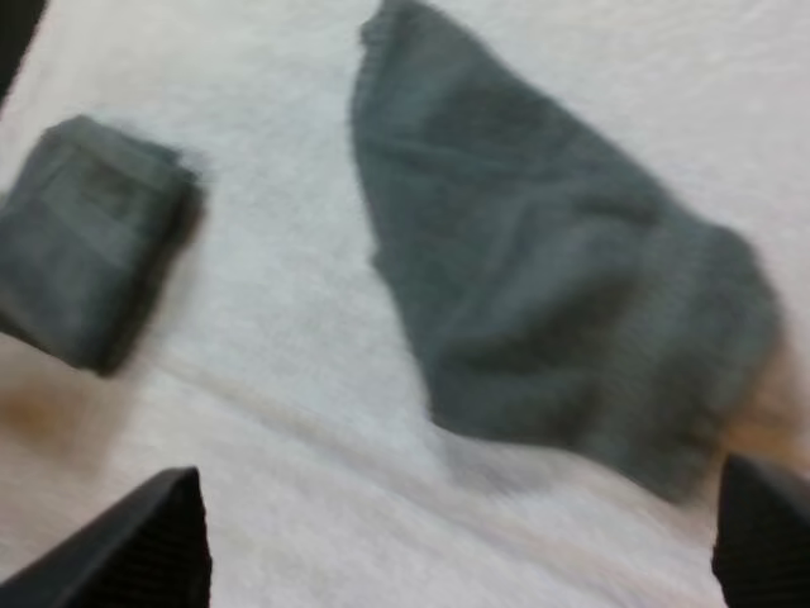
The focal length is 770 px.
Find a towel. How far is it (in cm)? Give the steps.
Pixel: (544, 291)
Endpoints: (436, 424), (632, 161)
Size in pixels = √((632 − 436)² + (424 − 161)²) = 328 px
True size ≈ 17.5 cm
Distance from the camera = focal length × true size / size in pixels = 770 × 17.5 / 328 = 41.1 cm
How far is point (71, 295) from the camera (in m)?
0.486
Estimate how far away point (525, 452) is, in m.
0.412
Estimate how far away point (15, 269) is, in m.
0.500
